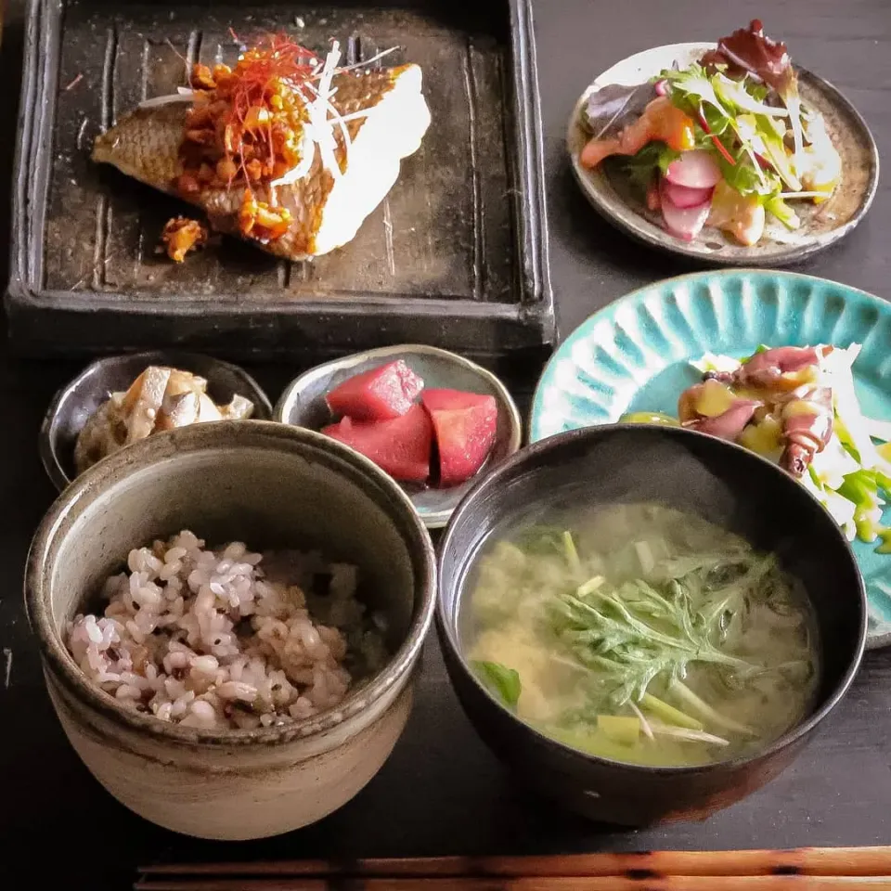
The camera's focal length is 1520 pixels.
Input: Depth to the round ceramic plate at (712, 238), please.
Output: Depth: 22.4 in.
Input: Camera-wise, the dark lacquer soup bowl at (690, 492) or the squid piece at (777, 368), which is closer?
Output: The dark lacquer soup bowl sits closer.
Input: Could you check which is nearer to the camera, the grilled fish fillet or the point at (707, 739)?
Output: That would be the point at (707, 739).
